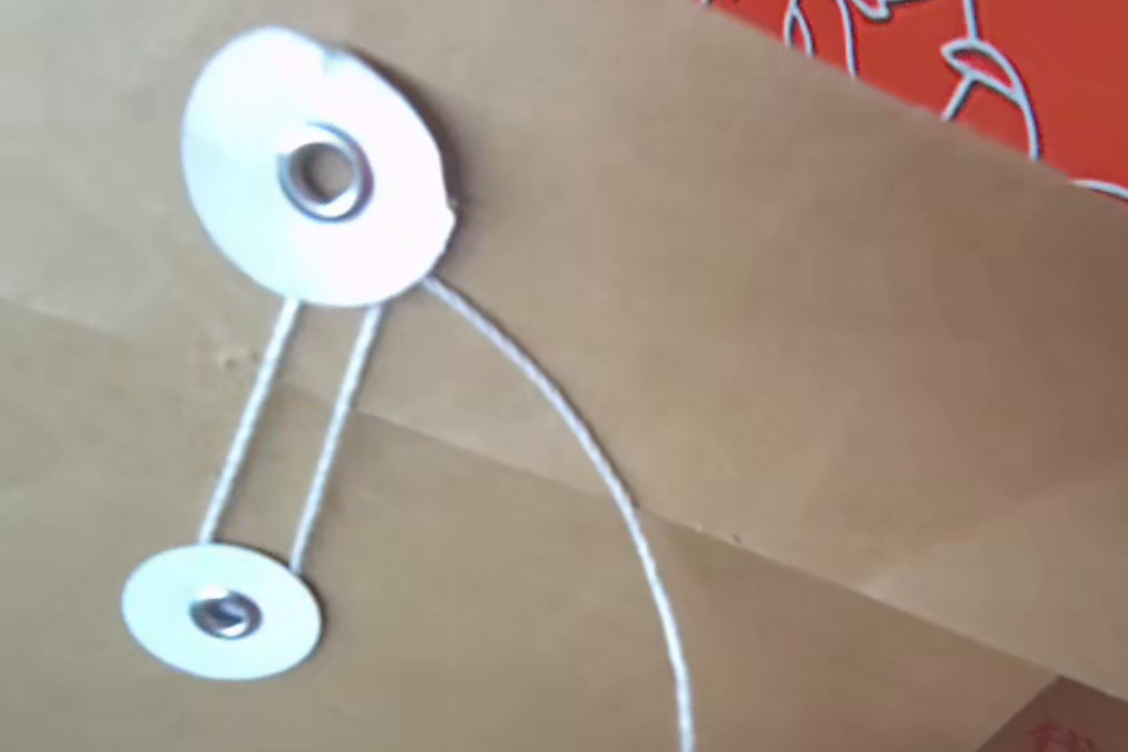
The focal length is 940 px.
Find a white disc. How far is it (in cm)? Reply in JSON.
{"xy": [216, 606], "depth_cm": 11.4}
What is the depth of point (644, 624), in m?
0.12
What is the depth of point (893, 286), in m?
0.09
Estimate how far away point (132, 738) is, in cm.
13.3
